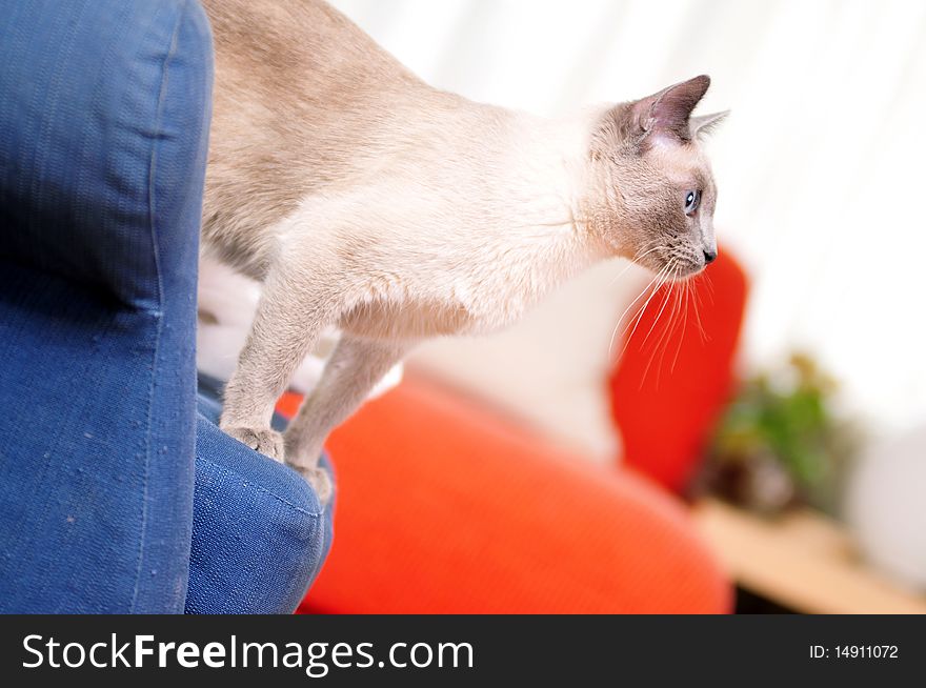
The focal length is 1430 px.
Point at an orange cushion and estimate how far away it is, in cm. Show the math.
Position in the image: (496, 521)
Opposite edges: (281, 407), (723, 578)
Size in the image = sqrt((723 - 281)^2 + (578 - 407)^2) = 474 px
True size: about 55.0 cm
Depth = focal length * true size / size in the image = 1430 * 55.0 / 474 = 165.9 cm
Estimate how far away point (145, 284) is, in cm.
87.7
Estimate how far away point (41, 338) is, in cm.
90.8
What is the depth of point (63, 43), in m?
0.831
